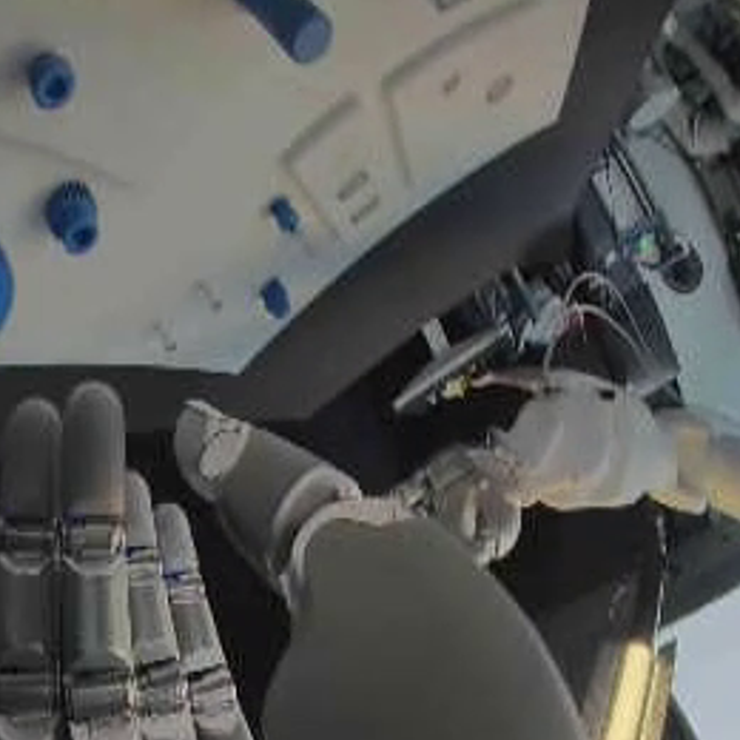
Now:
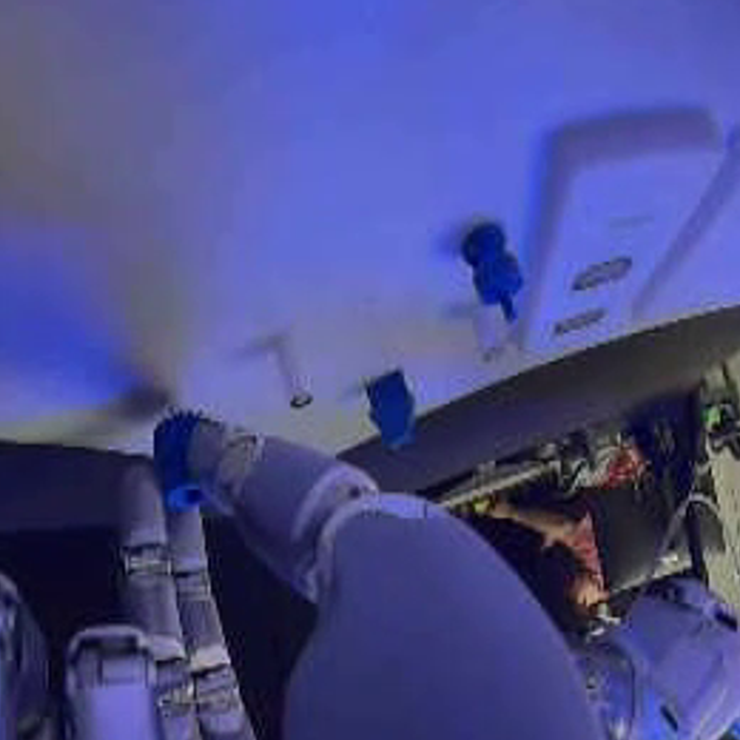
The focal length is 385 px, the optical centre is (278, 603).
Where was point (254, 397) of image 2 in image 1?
[198, 316]
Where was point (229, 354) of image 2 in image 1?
[180, 297]
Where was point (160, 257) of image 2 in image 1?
[148, 266]
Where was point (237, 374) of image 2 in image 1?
[187, 306]
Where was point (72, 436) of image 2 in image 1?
[111, 358]
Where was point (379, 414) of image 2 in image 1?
[269, 305]
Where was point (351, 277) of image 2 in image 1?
[225, 246]
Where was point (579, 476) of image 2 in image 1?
[524, 334]
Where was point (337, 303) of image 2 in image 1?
[223, 258]
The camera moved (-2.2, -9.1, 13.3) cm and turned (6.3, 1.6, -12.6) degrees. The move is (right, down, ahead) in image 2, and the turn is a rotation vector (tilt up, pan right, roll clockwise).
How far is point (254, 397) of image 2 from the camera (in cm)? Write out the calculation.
Match in image 1: (198, 316)
Lens distortion: too large to triangulate
Depth ≈ 14.7 cm
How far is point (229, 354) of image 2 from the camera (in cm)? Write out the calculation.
Match in image 1: (180, 297)
Lens distortion: too large to triangulate
Depth ≈ 11.4 cm
